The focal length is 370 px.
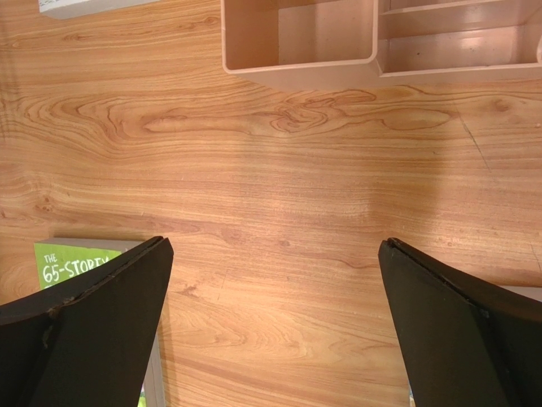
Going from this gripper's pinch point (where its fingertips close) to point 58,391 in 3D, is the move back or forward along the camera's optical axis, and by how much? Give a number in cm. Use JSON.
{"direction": "back", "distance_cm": 7.4}

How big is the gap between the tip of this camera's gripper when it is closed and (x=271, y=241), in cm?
15.8

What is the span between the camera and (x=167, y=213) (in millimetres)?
342

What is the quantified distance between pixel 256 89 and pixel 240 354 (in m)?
0.236

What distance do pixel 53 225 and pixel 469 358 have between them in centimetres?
42.8

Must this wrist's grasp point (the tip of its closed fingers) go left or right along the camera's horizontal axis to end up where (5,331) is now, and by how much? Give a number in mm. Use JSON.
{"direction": "left", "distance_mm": 46}

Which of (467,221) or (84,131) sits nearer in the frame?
(467,221)

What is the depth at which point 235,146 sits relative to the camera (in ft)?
1.003

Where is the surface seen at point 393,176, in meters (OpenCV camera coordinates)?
(0.089, -0.020, 0.264)

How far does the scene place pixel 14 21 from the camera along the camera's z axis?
0.374 meters

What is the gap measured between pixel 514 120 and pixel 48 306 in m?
0.267

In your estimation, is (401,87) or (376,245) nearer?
(401,87)

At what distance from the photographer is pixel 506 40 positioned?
8.57 inches

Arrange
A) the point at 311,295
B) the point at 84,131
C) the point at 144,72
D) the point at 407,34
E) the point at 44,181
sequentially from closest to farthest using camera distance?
1. the point at 407,34
2. the point at 311,295
3. the point at 144,72
4. the point at 84,131
5. the point at 44,181

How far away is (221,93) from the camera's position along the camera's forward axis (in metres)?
0.302

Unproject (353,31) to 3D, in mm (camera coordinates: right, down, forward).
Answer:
(59, -122, 257)

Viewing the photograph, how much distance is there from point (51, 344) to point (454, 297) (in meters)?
0.089

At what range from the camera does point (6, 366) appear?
0.202ft

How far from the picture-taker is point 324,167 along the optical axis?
28.1 centimetres

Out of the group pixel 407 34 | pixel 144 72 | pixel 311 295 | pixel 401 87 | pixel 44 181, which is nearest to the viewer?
pixel 407 34

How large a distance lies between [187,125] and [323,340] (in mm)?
217

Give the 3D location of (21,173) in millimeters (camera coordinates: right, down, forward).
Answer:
(-279, -33, 406)

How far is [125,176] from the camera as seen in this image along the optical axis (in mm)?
353

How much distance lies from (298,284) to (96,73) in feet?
0.896

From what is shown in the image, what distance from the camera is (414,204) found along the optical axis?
26.1 centimetres

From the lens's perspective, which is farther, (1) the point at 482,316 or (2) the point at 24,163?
(2) the point at 24,163

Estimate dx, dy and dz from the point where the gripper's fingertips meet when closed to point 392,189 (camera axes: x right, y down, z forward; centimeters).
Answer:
(8.8, -2.7, 11.6)
